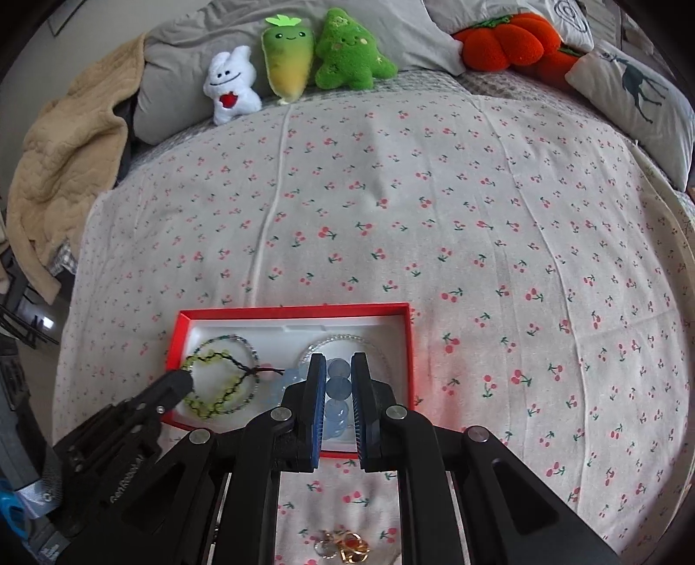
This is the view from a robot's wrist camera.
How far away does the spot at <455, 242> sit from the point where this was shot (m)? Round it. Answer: 0.22 metres
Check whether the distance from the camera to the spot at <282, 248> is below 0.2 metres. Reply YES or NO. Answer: NO
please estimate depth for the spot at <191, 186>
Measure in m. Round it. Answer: 0.35 metres
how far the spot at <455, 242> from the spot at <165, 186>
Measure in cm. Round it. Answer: 45 centimetres
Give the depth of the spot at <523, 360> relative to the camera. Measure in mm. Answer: 169 millimetres
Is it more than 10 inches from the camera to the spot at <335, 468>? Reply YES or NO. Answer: NO
